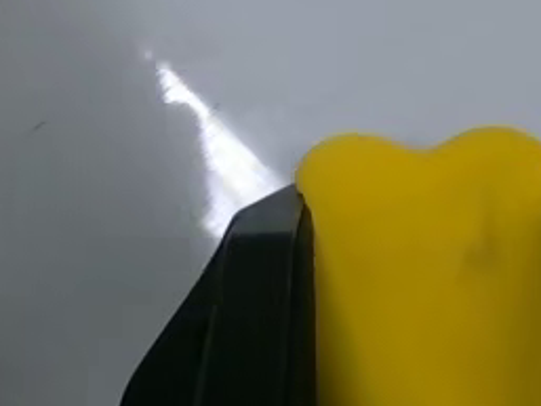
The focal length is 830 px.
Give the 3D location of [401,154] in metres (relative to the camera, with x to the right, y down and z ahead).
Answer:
(0.016, -0.006, 0.099)

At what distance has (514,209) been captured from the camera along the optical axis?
0.094 metres

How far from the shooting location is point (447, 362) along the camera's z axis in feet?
0.293

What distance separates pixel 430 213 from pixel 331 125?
0.076ft

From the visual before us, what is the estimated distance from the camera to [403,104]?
112mm

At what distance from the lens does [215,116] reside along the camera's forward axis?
114mm

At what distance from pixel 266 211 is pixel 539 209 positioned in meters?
0.031

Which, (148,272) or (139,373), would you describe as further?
(148,272)

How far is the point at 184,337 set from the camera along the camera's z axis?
74 millimetres

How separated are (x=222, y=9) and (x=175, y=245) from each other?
35 mm

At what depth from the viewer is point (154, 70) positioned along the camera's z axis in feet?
0.382

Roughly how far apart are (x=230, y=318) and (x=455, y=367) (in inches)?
1.13

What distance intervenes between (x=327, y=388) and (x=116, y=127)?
47mm

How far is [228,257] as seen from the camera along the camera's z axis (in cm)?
8.3

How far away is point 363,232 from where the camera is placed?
0.313ft

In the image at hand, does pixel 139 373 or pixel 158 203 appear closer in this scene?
pixel 139 373

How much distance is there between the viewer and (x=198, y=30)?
0.387 feet

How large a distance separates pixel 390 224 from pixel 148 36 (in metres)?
0.046

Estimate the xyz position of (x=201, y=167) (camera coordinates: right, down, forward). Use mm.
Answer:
(-9, -5, 112)

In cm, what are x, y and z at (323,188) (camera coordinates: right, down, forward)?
(0.6, -0.2, 9.8)
